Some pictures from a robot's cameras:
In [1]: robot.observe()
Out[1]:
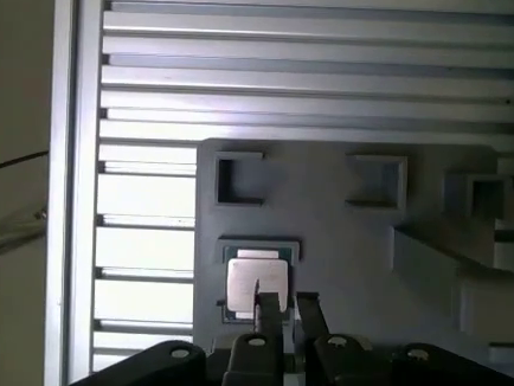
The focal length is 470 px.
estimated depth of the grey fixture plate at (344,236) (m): 0.342
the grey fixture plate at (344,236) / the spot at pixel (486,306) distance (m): 0.143
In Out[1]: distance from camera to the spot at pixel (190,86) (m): 0.341
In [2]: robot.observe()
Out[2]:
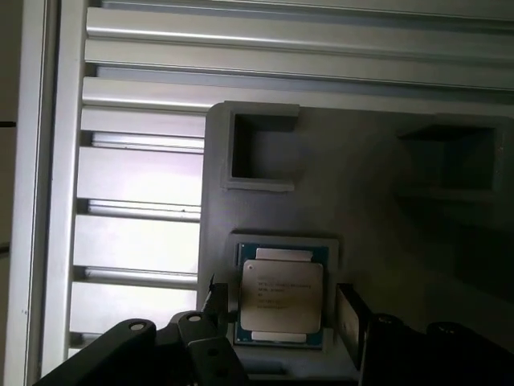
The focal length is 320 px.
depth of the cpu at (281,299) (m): 0.164
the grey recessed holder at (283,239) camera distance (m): 0.166
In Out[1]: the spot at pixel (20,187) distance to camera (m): 1.180
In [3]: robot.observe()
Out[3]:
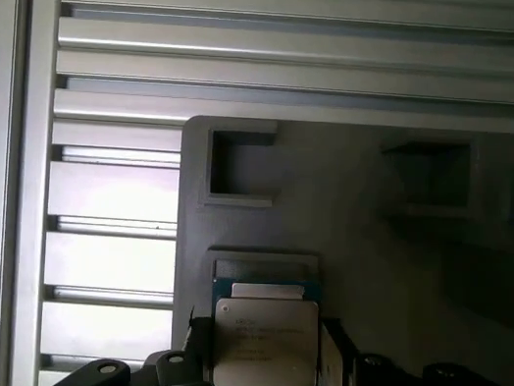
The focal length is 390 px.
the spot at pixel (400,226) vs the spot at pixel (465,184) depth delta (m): 0.033
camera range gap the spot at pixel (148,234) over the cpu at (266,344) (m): 0.060
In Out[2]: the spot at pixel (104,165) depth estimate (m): 0.183
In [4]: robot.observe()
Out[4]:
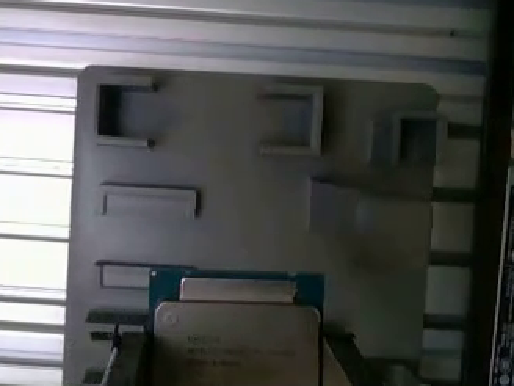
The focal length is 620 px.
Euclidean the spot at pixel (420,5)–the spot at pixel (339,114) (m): 0.085
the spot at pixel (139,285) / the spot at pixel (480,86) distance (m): 0.239
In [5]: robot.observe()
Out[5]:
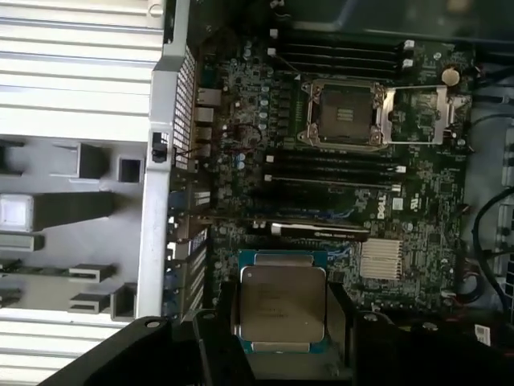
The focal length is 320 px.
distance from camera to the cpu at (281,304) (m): 0.158
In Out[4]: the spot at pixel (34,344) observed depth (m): 0.376
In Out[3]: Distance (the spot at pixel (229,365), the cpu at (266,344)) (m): 0.017
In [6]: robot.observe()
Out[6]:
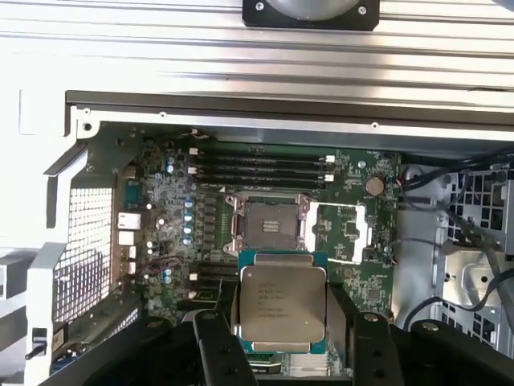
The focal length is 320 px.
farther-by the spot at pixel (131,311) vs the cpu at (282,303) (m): 0.176
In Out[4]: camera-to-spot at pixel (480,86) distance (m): 0.393
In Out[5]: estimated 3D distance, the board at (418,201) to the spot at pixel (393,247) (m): 0.060
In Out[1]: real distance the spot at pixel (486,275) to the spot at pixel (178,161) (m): 0.217
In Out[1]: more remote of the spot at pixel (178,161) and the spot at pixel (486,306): spot at pixel (178,161)
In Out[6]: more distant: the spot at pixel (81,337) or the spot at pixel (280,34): spot at pixel (280,34)
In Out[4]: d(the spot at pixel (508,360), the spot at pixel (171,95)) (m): 0.253
